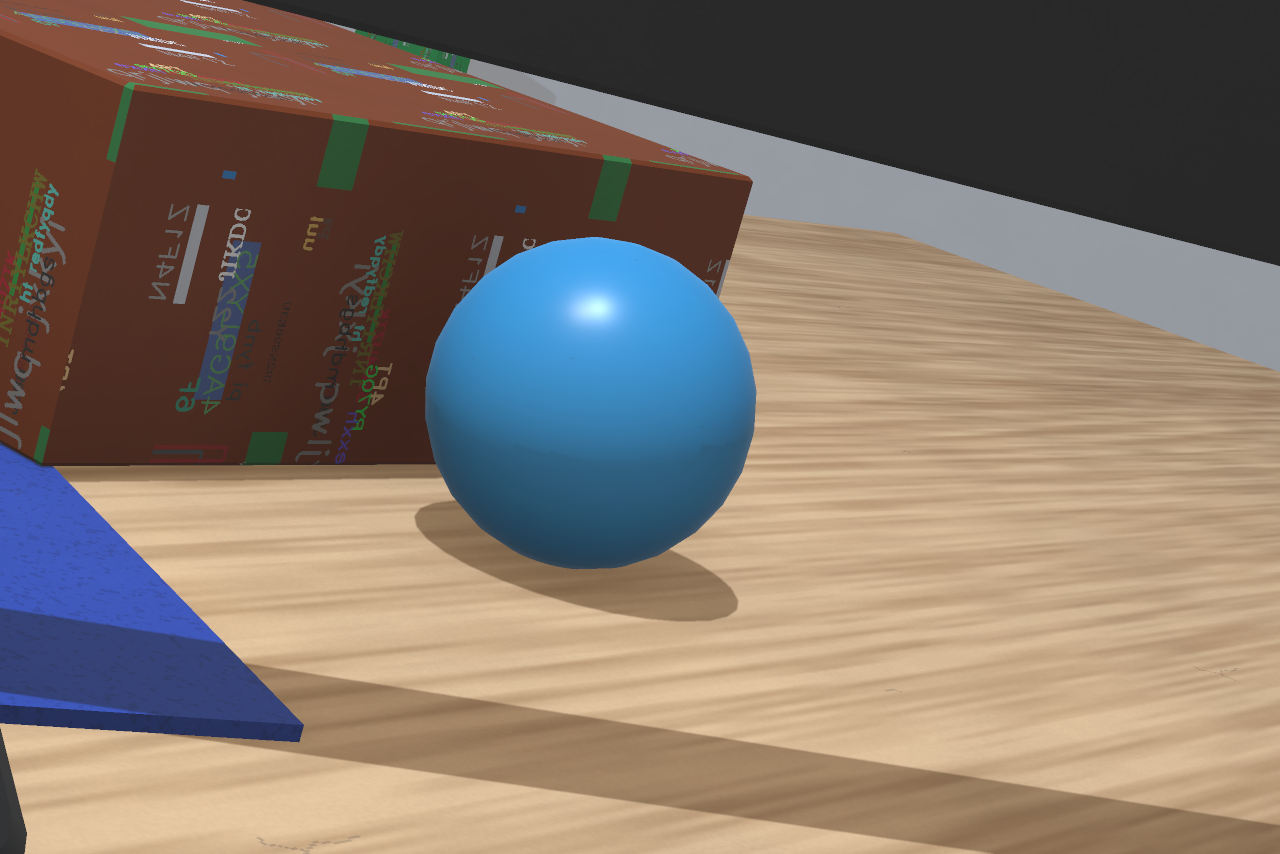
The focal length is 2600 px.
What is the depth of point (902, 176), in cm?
340.0
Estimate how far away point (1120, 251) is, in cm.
339.6
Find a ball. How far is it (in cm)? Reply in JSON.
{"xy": [590, 403], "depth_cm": 41.8}
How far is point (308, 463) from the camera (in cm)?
45.7
